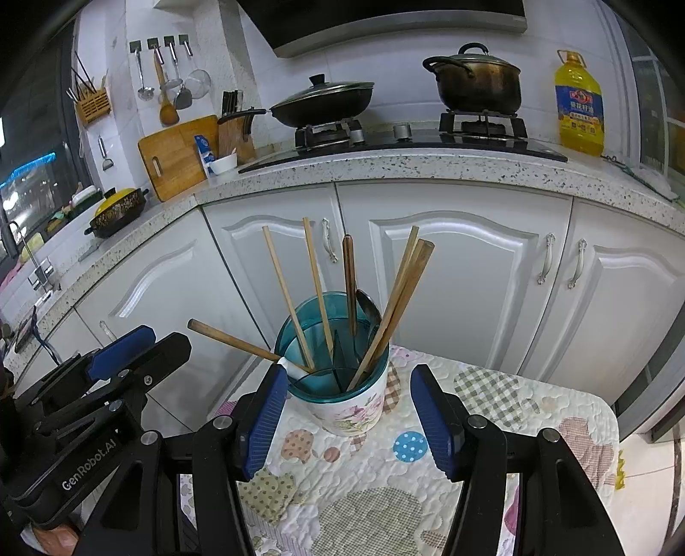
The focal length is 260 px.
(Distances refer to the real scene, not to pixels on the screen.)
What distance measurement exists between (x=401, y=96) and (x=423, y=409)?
1005mm

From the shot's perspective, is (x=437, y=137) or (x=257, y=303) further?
(x=257, y=303)

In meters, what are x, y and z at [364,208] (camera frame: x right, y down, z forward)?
(0.037, -0.183, 0.481)

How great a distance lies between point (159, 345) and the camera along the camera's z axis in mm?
116

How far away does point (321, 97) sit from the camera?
0.525m

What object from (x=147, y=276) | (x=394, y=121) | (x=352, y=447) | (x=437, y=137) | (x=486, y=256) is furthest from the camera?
(x=394, y=121)

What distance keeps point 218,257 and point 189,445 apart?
0.800m

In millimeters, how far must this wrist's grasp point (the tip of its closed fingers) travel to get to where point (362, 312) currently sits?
163

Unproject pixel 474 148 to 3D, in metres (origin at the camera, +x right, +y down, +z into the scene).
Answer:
(0.227, -0.272, 0.365)

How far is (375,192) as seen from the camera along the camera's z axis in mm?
449

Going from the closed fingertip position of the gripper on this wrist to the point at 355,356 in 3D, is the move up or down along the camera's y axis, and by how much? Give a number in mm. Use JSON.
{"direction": "down", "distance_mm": 25}

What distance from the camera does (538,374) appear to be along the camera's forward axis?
556mm

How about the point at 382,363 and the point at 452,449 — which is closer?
the point at 452,449

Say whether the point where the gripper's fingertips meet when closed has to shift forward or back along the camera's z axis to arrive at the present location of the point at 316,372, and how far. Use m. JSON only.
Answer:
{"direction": "forward", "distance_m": 0.153}

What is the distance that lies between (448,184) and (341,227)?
239 mm

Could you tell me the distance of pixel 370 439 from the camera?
0.975 ft

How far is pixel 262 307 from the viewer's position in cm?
87.6

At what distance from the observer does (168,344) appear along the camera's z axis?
12.0 cm

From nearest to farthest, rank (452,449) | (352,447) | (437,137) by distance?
(452,449), (352,447), (437,137)

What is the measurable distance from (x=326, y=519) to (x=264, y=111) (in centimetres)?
98.9

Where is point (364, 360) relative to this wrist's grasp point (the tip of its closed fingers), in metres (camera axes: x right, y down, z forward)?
(0.018, 0.017, 0.117)

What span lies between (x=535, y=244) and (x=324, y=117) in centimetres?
60.7

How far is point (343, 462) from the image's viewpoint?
10.95 inches

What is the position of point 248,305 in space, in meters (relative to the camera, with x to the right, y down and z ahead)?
(-0.345, 0.007, 0.899)

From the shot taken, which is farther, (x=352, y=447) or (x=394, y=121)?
(x=394, y=121)

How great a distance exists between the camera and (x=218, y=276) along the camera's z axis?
77.6 centimetres

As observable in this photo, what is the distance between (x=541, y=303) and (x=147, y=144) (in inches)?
50.13
